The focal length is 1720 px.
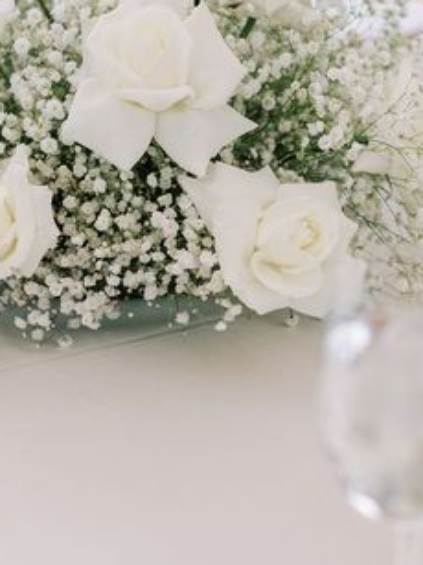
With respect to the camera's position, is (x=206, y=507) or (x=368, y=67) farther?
(x=368, y=67)

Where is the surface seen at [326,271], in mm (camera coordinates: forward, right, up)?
(1211, 81, 8)

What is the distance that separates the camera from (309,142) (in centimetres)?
129

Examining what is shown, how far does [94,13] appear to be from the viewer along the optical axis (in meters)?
1.30

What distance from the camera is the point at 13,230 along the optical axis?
1206 mm

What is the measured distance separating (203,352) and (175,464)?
177 mm

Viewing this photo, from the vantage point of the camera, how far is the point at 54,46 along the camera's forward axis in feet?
4.18

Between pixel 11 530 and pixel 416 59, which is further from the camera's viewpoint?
pixel 416 59

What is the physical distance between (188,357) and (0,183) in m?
0.19

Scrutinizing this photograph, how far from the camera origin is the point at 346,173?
131 centimetres

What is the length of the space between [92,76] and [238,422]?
26cm

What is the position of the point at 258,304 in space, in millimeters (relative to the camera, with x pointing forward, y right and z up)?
(1203, 33, -15)

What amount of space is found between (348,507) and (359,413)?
0.98 feet

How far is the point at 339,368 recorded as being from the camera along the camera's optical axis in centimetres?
80

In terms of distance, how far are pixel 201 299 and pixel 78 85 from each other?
0.20m

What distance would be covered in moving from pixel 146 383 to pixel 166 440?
90mm

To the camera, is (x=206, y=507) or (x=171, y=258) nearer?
(x=206, y=507)

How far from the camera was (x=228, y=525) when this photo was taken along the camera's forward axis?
106 cm

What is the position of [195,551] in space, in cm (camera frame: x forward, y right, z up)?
(103, -1, -16)

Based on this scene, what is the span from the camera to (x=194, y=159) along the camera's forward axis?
1205 mm

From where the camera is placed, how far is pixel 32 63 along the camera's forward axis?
1273 millimetres
